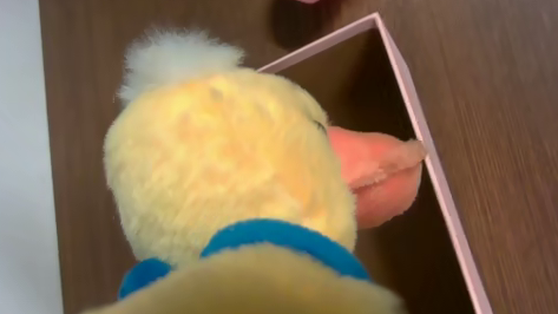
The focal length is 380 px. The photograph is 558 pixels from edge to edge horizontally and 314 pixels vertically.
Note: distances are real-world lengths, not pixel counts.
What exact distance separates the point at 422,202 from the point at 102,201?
1.196 ft

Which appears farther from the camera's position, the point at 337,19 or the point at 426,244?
the point at 337,19

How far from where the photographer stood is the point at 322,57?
0.240 metres

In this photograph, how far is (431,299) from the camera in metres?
0.275

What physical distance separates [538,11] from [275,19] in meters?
0.205

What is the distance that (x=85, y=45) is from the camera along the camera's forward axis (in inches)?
19.51

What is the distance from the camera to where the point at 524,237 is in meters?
0.254

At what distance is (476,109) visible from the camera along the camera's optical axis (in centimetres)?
27.4

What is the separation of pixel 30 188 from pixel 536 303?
541mm

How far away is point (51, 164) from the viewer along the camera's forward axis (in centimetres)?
51.0

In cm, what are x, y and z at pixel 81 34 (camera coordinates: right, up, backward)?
(-26.2, 16.2, -50.1)

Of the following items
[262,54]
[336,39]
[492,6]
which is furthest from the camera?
[262,54]

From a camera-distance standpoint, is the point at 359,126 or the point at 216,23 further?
the point at 216,23

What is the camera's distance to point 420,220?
282 mm

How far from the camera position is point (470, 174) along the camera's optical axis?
0.892ft

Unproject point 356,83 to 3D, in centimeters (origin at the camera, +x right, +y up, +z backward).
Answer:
(6.1, 5.8, -30.7)

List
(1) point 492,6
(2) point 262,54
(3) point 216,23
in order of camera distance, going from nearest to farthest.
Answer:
1. (1) point 492,6
2. (2) point 262,54
3. (3) point 216,23

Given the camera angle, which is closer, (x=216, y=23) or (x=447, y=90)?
(x=447, y=90)

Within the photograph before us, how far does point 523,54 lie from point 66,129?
0.508m

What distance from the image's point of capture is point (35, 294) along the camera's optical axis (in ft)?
1.483

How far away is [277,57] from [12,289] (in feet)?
1.321

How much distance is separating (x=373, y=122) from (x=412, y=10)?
91 millimetres

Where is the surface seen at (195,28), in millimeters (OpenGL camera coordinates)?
(-89, 136, -406)
